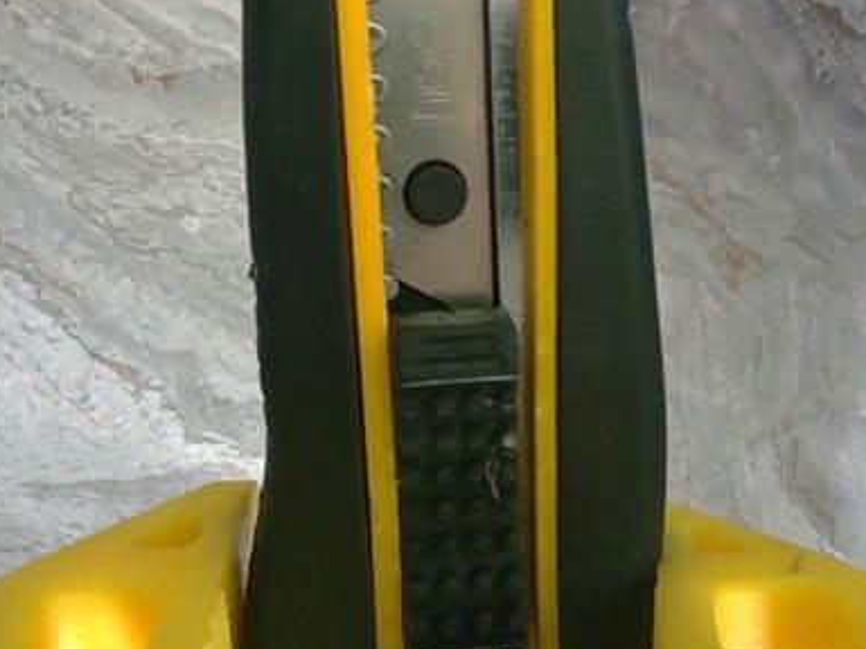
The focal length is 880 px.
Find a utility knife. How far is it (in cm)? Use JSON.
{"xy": [431, 188], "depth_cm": 7.8}
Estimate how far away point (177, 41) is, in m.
0.230
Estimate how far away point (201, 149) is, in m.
0.235
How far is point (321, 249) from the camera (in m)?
0.071
